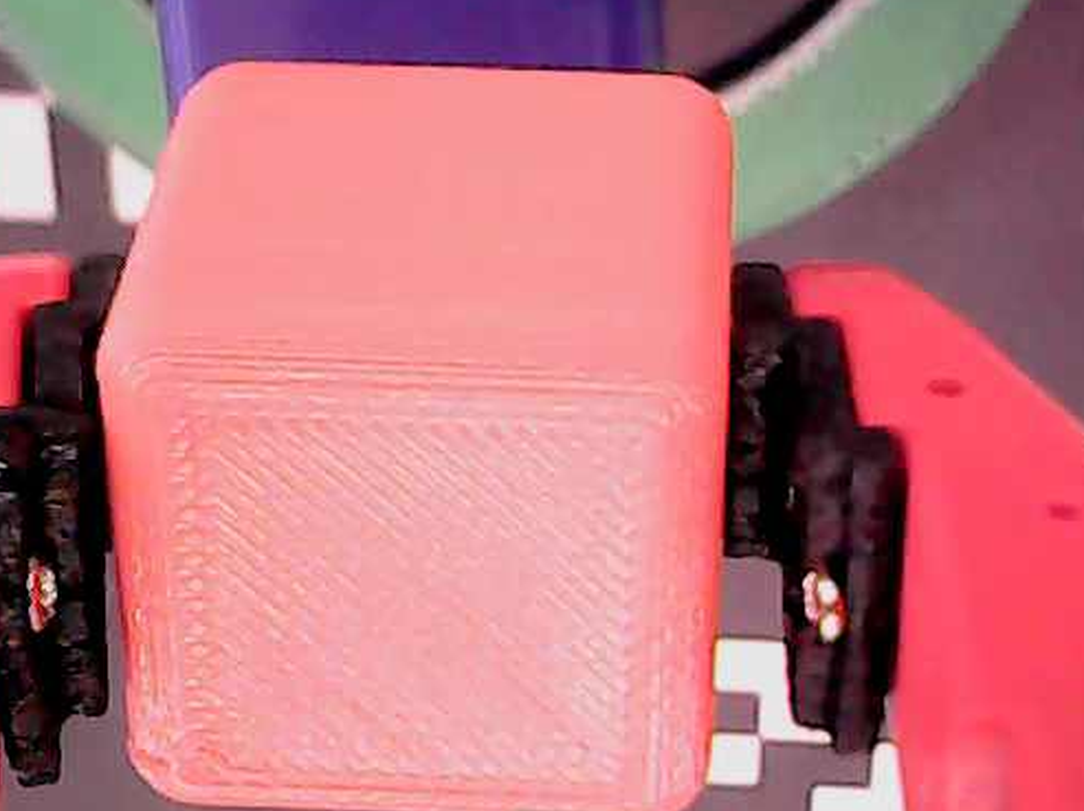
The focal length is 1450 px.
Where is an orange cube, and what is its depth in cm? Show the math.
Position in the image: (416, 352)
Endpoints: (106, 429), (721, 449)
Size in the image = √((721 - 106)² + (449 - 429)²) = 615 px
Physical size ≈ 4.5 cm
Distance = focal length × physical size / size in the image = 1450 × 4.5 / 615 = 10.6 cm
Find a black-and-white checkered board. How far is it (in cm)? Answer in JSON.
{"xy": [1069, 209], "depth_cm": 25.5}
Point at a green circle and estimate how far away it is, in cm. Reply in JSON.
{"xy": [909, 38], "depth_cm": 23.3}
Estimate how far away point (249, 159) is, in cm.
11.5
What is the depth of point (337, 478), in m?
0.105
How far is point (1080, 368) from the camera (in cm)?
26.5
